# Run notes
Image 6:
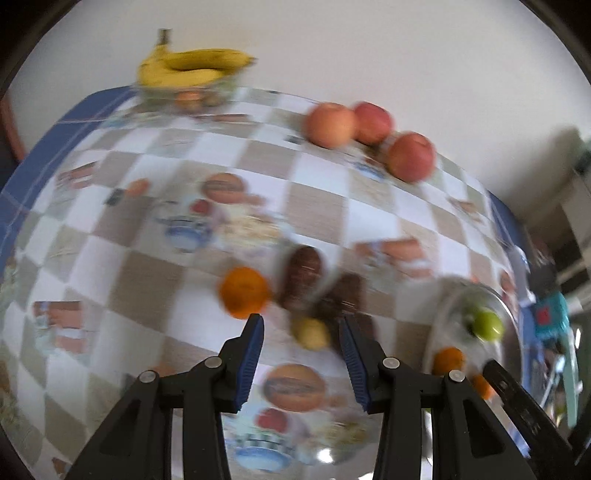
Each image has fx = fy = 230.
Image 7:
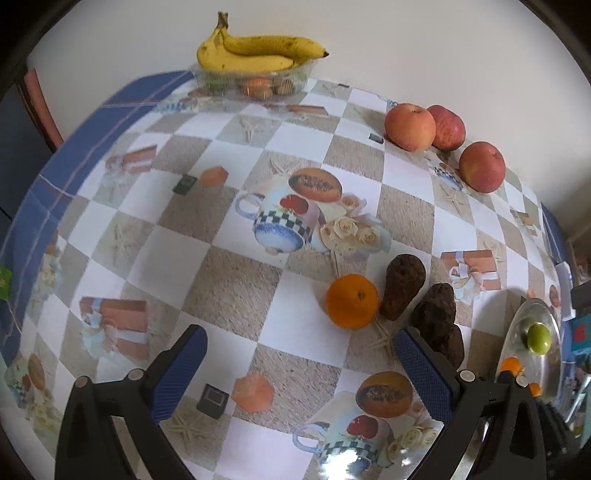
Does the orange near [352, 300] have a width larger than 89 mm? nope
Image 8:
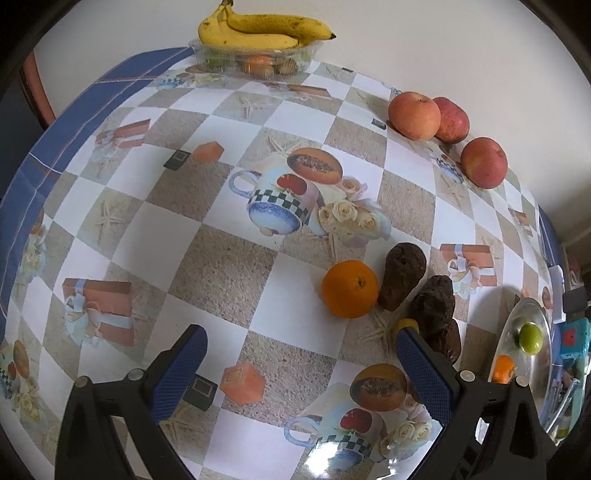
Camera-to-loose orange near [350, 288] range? 137 mm
